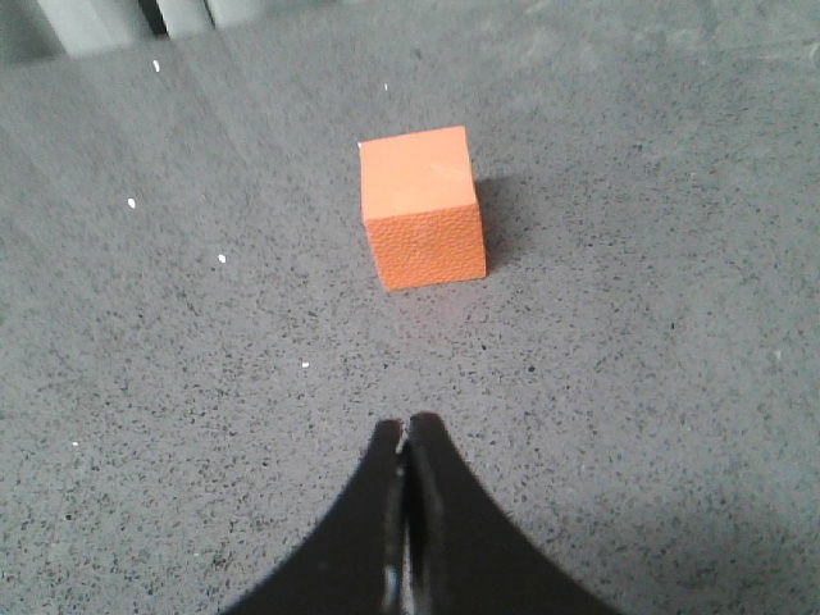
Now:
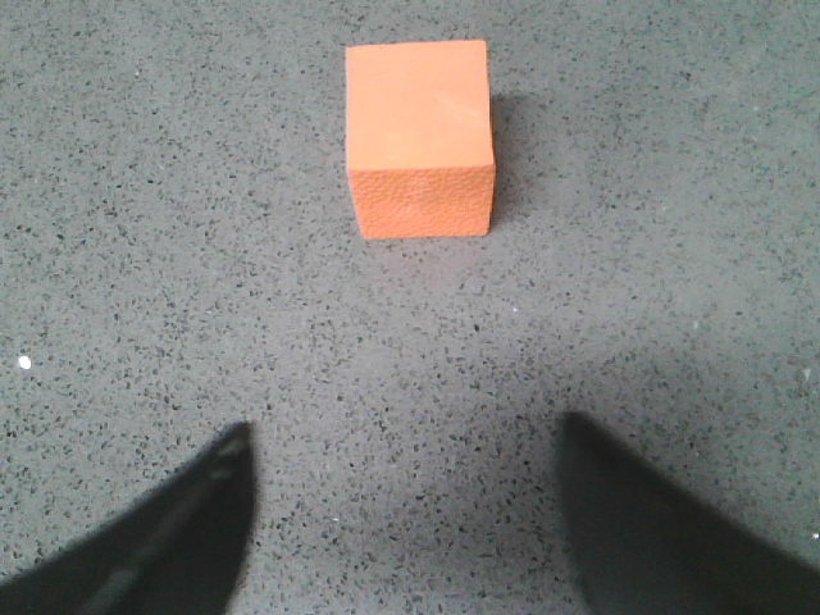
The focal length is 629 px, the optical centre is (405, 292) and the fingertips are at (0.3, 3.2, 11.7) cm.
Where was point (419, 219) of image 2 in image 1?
[427, 265]
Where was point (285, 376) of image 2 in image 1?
[323, 400]
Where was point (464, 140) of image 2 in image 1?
[452, 189]
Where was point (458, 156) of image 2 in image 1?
[448, 200]
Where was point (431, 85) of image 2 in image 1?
[425, 158]
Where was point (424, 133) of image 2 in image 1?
[422, 189]
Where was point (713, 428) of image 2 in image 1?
[700, 406]
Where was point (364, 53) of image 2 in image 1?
[374, 144]
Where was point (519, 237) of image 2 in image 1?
[514, 276]
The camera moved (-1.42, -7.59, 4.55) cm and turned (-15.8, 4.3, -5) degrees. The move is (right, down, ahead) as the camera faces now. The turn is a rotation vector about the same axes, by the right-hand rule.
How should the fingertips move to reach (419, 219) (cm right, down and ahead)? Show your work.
Match in image 1: (427, 265)
Lens distortion: small
With the camera's turn undone = (427, 265) rotated by (15.8, -4.3, 5) degrees = (390, 85)
Shift in y = 85 - 219 = -134 px
Pixels from centre = 85 - 292 = -207 px
Depth = (focal length × move down - pixels from centre × move ahead) / shift = (629 × (-7.59) - (-207) × 4.55) / (-134) = (-4774.11 - (-941.85)) / (-134) = -3832.26 / (-134) = 28.6 cm
Right of the camera = (x - centre x) × depth / focal length = (419 - 405) × 28.6 / 629 = 0.6 cm
Down from the camera = (y - centre y) × depth / focal length = (219 - 292) × 28.6 / 629 = -3.3 cm
Offset = (right, down, depth) - fingertips = (0.6, -3.3, 28.6) - (0.3, 3.2, 11.7) = (0.3, -6.5, 16.9) cm
Between the fingers? no
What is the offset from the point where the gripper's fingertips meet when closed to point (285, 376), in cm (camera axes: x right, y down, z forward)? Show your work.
Match in image 1: (323, 400)
Lens distortion: small
With the camera's turn undone = (323, 400) rotated by (15.8, -4.3, 5) degrees = (273, 216)
Shift in y = 216 - 376 = -160 px
Pixels from centre = 216 - 292 = -76 px
Depth = (focal length × move down - pixels from centre × move ahead) / shift = (629 × (-7.59) - (-76) × 4.55) / (-160) = (-4774.11 - (-345.8)) / (-160) = -4428.31 / (-160) = 27.7 cm
Right of the camera = (x - centre x) × depth / focal length = (285 - 405) × 27.7 / 629 = -5.3 cm
Down from the camera = (y - centre y) × depth / focal length = (376 - 292) × 27.7 / 629 = 3.7 cm
Offset = (right, down, depth) - fingertips = (-5.3, 3.7, 27.7) - (0.3, 3.2, 11.7) = (-5.6, 0.5, 16.0) cm
Between the fingers? no
